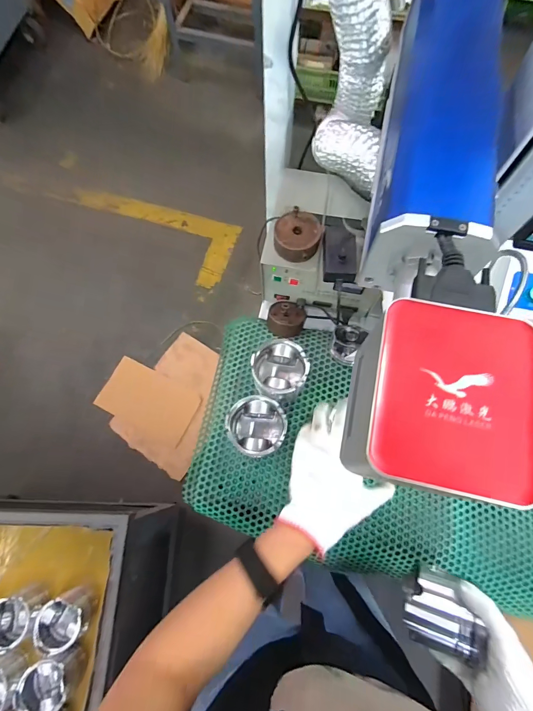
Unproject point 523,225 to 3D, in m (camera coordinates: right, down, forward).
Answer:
(0.320, -0.162, 0.428)

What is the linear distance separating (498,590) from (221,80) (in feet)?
8.034

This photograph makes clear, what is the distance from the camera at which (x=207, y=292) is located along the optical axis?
1.551 m

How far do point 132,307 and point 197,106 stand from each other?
1.186 metres

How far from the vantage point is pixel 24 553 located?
2.710ft

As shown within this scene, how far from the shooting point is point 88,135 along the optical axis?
5.602 feet

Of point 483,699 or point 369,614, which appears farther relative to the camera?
point 369,614

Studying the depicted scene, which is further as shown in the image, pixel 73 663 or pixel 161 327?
pixel 161 327

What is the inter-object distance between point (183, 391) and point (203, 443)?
80.9cm

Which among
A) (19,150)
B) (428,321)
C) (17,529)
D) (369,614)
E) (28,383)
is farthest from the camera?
(19,150)

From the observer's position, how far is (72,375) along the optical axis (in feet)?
5.566

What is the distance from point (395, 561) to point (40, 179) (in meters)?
2.218

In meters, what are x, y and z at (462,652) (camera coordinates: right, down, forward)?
(0.236, 0.357, 0.413)

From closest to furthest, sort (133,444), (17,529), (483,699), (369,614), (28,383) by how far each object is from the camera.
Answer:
(483,699)
(369,614)
(17,529)
(133,444)
(28,383)

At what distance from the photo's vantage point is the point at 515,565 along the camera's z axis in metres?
0.542

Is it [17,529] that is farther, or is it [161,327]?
[161,327]

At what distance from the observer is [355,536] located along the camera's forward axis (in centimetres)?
55.4

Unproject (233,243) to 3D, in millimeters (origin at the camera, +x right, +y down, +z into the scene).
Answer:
(-156, -536, 1639)

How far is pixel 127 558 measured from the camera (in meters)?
0.689

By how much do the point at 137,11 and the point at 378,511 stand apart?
112.68 inches

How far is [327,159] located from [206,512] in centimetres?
62.9

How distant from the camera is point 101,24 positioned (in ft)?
6.402

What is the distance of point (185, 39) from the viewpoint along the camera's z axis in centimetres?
178.4
